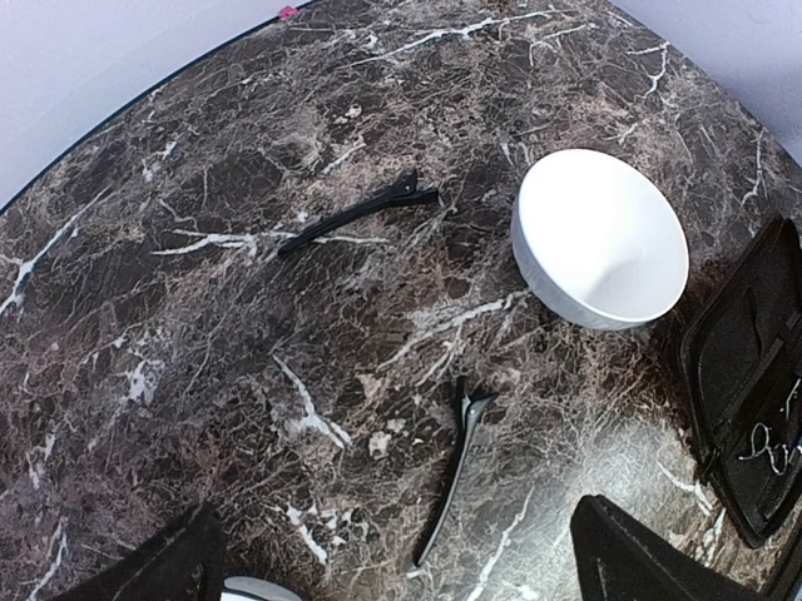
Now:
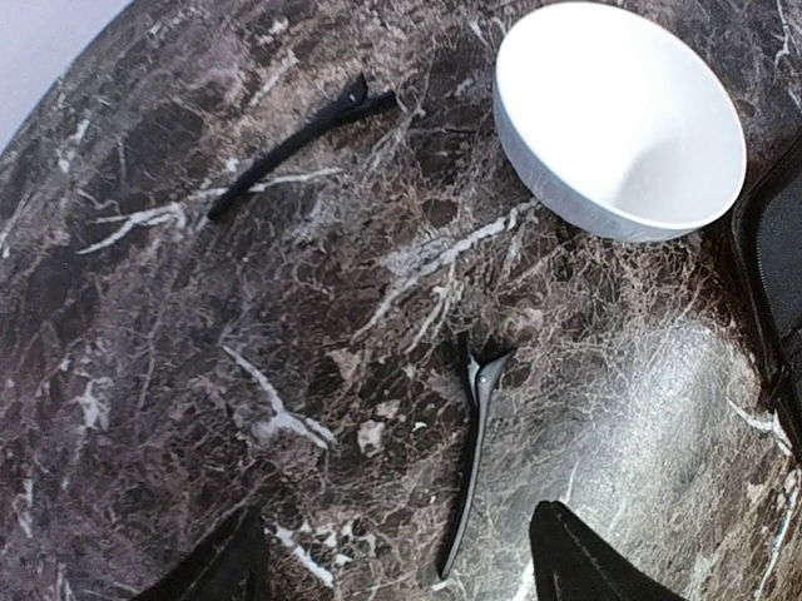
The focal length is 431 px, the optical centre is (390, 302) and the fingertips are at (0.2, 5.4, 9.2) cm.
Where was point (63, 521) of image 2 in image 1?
[80, 477]
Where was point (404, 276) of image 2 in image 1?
[423, 329]
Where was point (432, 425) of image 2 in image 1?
[427, 442]
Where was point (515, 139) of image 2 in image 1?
[523, 244]
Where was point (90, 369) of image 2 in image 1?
[145, 351]
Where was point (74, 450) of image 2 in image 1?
[111, 416]
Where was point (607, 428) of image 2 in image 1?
[557, 466]
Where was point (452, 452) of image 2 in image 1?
[439, 465]
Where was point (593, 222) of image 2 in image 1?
[566, 309]
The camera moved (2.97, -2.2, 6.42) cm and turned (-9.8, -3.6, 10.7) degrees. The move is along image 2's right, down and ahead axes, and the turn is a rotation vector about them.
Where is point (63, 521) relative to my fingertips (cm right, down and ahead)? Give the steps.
Match in image 1: (80, 477)
Lens distortion: too large to triangulate
Estimated depth ≈ 18.8 cm
Right of the camera ≈ -20.2 cm
Down from the camera ≈ 13.6 cm
From the fingertips = (right, down, depth) - fingertips = (-20.2, 13.6, 18.8) - (0.2, 5.4, 9.2) = (-20.4, 8.2, 9.6) cm
If I closed now, would that point be between the fingertips? no
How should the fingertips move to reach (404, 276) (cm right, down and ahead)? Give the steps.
Match in image 1: (423, 329)
Lens distortion: small
With the camera's turn undone = (423, 329) rotated by (9.8, 3.6, -10.7) degrees = (448, 246)
Parallax in x = 448 - 404 = 44 px
Pixels from centre = 448 - 390 = 58 px
Depth = (focal length × move right - pixels from centre × move ahead) / parallax = (431 × 2.97 - 58 × 6.42) / 44 = (1280.07 - 372.36) / 44 = 907.71 / 44 = 20.6 cm
Right of the camera = (x - centre x) × depth / focal length = (404 - 390) × 20.6 / 431 = 0.7 cm
Down from the camera = (y - centre y) × depth / focal length = (276 - 302) × 20.6 / 431 = -1.2 cm
From the fingertips = (right, down, depth) - fingertips = (0.7, -1.2, 20.6) - (0.2, 5.4, 9.2) = (0.5, -6.6, 11.4) cm
If I closed now, would that point be between the fingertips? no
